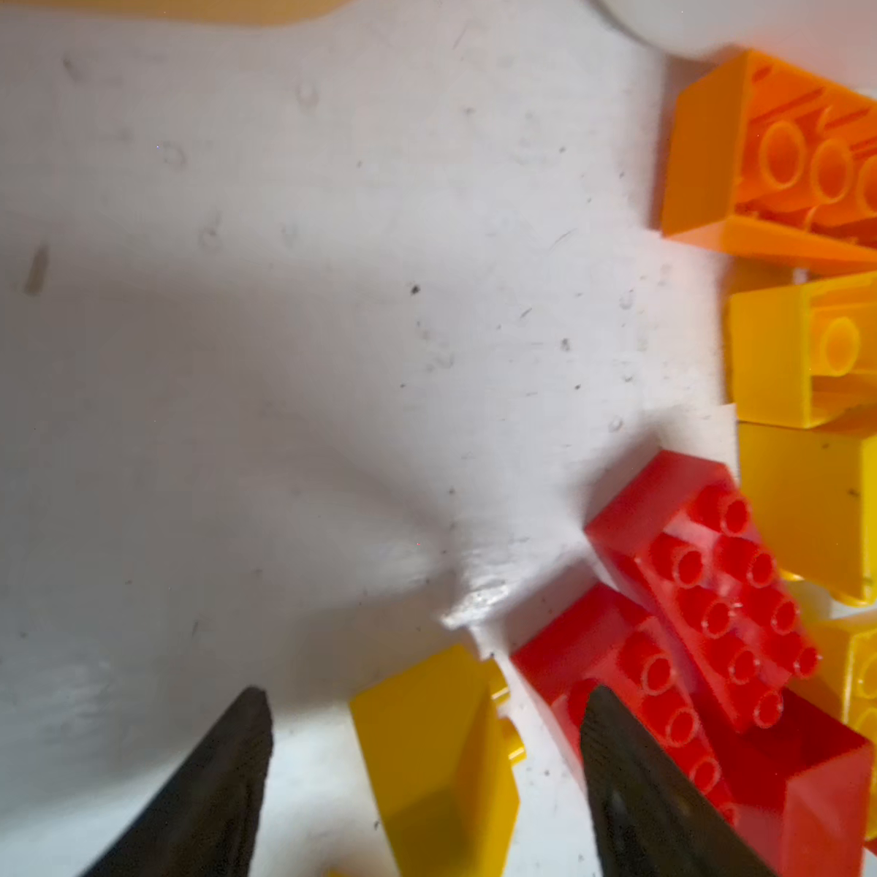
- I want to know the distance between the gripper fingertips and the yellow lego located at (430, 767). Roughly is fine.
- The yellow lego located at (430, 767) is 1 centimeter away.
